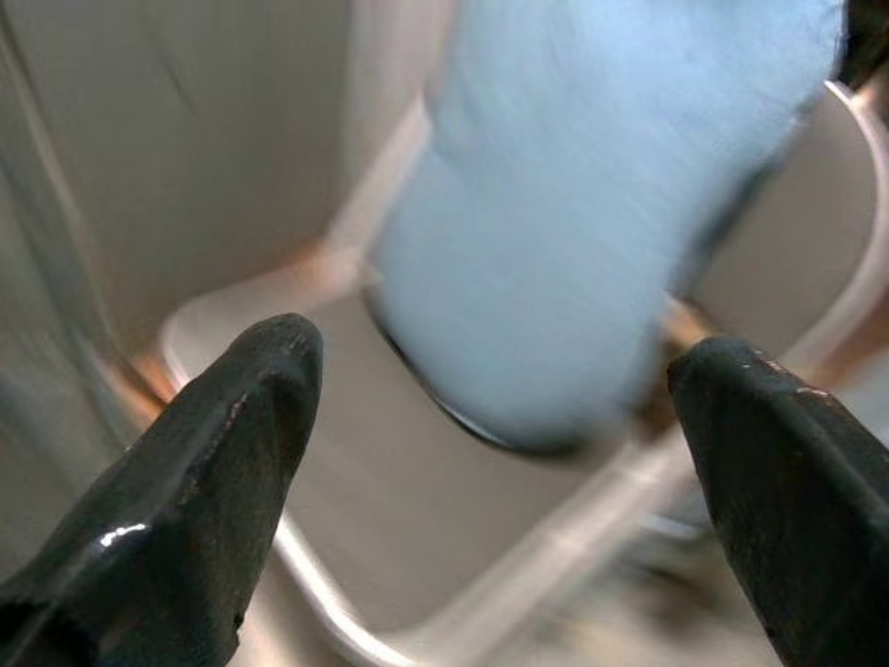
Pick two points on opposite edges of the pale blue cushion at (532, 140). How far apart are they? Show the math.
Real size: about 25.1 cm
Opposite edges: (437, 83), (701, 241)
Apparent size = sqrt((701 - 437)^2 + (241 - 83)^2) = 308 px
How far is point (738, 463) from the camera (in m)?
0.08
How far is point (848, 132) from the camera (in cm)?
38.9
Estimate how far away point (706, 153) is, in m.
0.38
